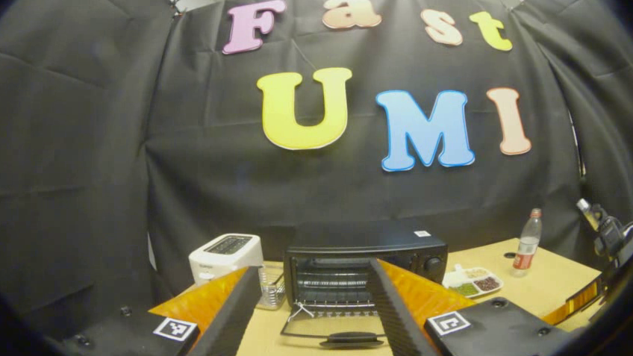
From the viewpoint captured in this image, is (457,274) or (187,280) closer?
(457,274)

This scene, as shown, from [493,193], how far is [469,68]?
0.60 m

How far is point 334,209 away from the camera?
2.676ft

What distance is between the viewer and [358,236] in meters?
0.57

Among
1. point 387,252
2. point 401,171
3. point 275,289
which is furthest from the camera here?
point 401,171

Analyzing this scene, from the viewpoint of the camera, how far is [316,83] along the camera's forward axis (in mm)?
828

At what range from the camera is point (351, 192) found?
0.81 m

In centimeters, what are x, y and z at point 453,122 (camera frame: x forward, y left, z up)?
(77.8, -52.3, 22.6)

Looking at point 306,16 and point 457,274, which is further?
point 306,16

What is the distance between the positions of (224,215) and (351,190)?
0.48 metres

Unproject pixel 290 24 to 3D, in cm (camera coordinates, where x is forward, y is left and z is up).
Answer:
(85.9, 10.8, 77.8)

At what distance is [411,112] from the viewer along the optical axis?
2.612 feet

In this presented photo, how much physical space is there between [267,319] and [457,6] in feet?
5.42

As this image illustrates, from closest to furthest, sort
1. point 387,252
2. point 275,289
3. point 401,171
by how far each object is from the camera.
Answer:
point 387,252 → point 275,289 → point 401,171

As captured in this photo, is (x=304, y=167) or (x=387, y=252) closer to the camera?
(x=387, y=252)

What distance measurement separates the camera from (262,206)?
0.84m

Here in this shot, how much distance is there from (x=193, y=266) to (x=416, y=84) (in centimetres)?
98.4

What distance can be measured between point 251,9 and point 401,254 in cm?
132.3

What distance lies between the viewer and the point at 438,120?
0.79m

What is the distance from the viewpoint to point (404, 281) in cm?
11.6

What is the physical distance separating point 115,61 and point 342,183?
1084mm

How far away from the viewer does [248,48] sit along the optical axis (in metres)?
0.88

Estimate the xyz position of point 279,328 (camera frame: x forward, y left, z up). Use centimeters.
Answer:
(43.6, 7.7, -38.8)
